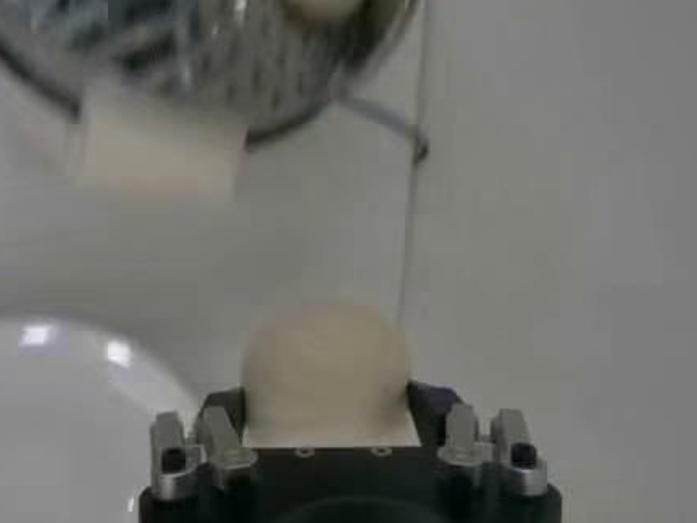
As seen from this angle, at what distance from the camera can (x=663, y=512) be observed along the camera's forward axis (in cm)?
77.1

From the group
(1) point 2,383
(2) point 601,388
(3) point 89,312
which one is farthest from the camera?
(2) point 601,388

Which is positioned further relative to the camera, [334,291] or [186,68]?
[334,291]

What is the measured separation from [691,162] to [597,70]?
0.762 ft

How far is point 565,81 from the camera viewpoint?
73.0cm

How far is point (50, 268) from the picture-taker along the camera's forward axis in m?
0.407

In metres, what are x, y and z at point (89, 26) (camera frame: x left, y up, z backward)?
(0.153, 0.138, -0.303)

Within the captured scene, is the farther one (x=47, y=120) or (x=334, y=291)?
(x=334, y=291)

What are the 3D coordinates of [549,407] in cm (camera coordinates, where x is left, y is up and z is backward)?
(-24.8, -18.2, -67.6)

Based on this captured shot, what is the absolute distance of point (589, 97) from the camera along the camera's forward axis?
0.749 metres

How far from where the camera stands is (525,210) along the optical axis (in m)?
0.683

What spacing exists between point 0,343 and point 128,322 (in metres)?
0.096

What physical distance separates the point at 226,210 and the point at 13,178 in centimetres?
17.6

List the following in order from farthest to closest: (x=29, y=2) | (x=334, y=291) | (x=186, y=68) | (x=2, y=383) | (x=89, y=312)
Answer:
(x=334, y=291)
(x=89, y=312)
(x=2, y=383)
(x=186, y=68)
(x=29, y=2)

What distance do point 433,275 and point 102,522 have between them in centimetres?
40.3

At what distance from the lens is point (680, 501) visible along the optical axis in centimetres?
79.1

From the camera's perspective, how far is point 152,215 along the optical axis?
1.488ft

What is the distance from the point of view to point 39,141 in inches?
16.13

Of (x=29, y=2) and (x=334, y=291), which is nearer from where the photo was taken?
(x=29, y=2)

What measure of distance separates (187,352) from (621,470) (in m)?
0.613

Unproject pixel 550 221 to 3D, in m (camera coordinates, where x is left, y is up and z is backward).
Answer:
(-0.257, 0.050, -0.702)

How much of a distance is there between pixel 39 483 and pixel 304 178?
35.3 centimetres

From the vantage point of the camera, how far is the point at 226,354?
47.6 cm
